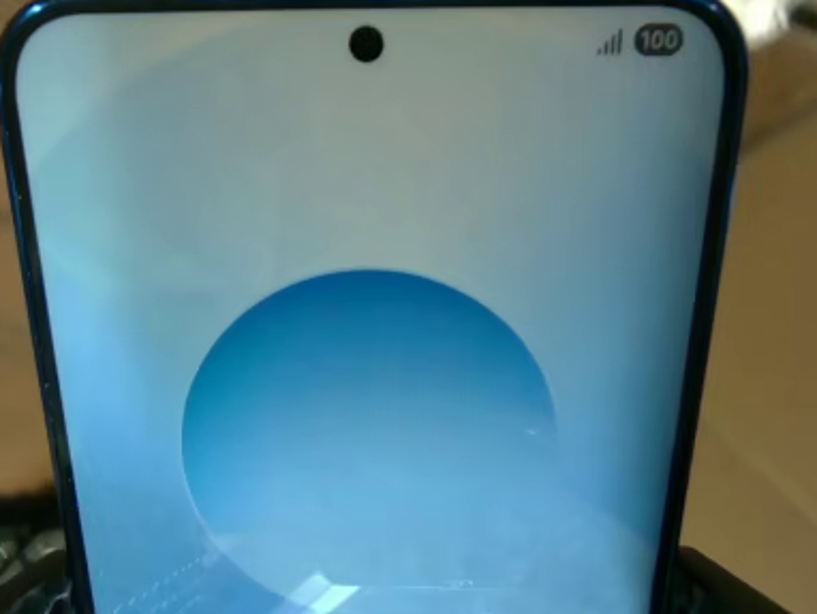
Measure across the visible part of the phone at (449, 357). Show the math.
Actual span ≈ 7.8 cm
Endpoints: (37, 357), (704, 357)
Span in pixels = 704 - 37 = 667 px
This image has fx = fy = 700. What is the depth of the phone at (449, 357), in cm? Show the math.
Distance = focal length × actual span / span in pixels = 700 × 7.8 / 667 = 8.2 cm
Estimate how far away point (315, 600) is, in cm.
8.9
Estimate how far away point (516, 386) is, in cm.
8.1
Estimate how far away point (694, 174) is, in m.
0.074
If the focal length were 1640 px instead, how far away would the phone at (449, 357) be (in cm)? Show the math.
Distance = focal length × actual span / span in pixels = 1640 × 7.8 / 667 = 19.2 cm
